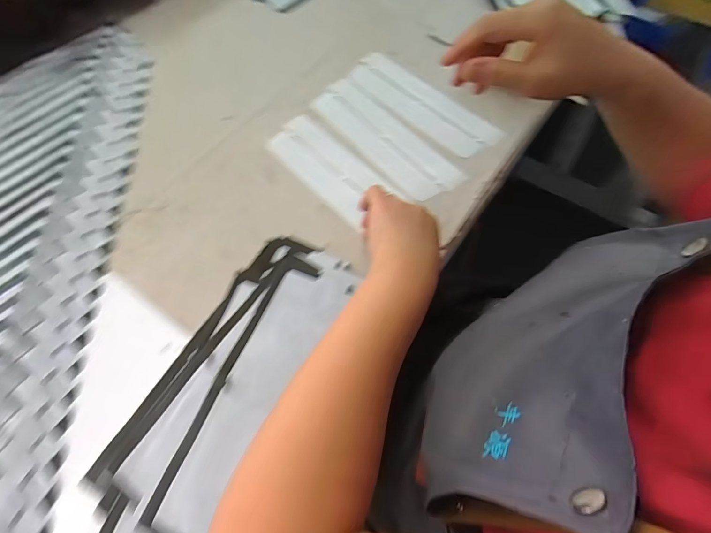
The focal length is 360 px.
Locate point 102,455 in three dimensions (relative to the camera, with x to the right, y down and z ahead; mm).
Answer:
(-215, 160, 307)

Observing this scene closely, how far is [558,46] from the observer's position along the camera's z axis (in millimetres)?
249

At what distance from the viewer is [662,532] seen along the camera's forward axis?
13.6 centimetres

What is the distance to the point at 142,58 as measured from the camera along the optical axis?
0.519 m

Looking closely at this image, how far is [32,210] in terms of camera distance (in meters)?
0.398

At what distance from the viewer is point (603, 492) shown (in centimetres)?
15.4

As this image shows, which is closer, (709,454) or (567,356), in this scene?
(709,454)

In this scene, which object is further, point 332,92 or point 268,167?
point 332,92

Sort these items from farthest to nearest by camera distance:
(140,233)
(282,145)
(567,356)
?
1. (282,145)
2. (140,233)
3. (567,356)

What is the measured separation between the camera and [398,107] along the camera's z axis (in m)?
0.480

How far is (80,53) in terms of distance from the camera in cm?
50.6

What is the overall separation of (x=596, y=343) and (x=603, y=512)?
0.279 ft

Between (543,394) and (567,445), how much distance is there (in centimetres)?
3.9

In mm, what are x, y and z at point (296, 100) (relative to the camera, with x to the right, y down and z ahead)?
(-79, -223, 489)

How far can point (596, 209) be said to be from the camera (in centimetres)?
118.8

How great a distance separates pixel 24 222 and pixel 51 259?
0.060 meters

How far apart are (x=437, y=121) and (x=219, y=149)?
27.9 cm

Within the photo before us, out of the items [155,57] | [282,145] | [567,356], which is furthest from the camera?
[155,57]

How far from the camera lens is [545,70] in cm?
25.8

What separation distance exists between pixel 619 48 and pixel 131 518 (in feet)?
1.652

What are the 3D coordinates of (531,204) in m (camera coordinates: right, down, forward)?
(0.603, -0.213, 1.243)

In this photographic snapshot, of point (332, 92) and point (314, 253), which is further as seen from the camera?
point (332, 92)

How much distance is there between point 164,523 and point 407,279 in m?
0.264
